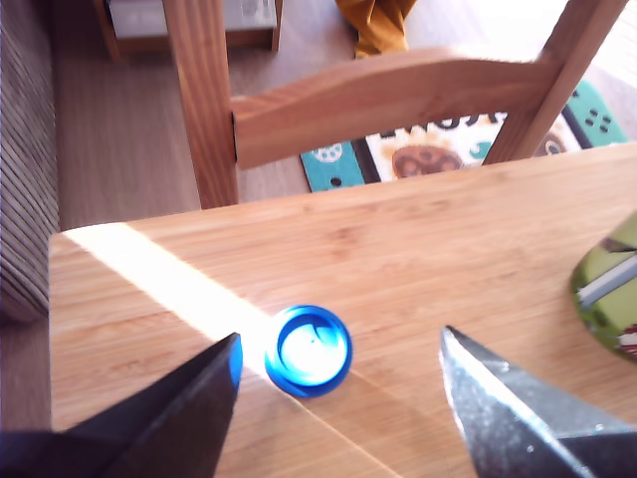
1. Can you tell how far the blue coffee capsule located at (310, 349) is from the camera?
Approximately 17.5 cm.
2. From the camera's point of view, which is nearer: the wooden table located at (418, 250) or the surface at (616, 80)?
The wooden table located at (418, 250).
3. Let me know the depth of the surface at (578, 261).
Approximately 27.5 cm.
